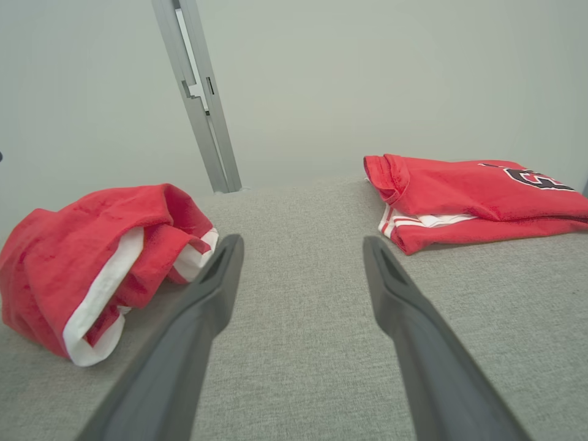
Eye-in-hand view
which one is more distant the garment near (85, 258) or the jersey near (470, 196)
The jersey
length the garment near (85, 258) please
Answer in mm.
167 millimetres
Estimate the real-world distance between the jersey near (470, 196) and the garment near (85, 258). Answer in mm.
346 millimetres
